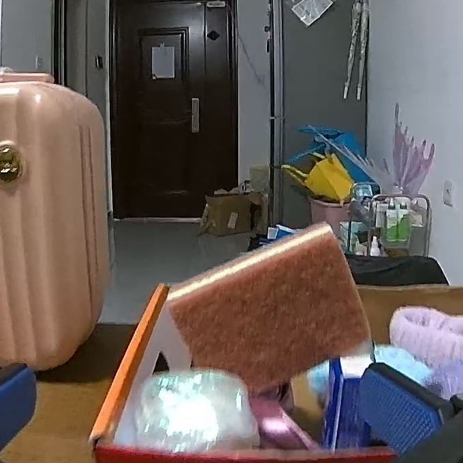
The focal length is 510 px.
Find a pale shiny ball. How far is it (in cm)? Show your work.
Pixel: (186, 410)
Edges: (134, 415), (249, 406)
Size in pixels = sqrt((249 - 134)^2 + (415 - 406)^2) = 115 px
Real size ≈ 5.5 cm
Distance = focal length * real size / size in pixels = 510 * 5.5 / 115 = 24.4 cm
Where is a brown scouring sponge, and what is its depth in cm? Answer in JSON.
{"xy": [271, 312], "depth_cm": 26.6}
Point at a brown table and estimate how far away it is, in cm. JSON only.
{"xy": [60, 421], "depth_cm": 33.8}
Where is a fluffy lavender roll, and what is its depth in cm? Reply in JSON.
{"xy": [431, 332], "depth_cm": 35.8}
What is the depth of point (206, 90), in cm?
450.0
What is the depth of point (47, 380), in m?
0.394
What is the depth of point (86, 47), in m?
3.771
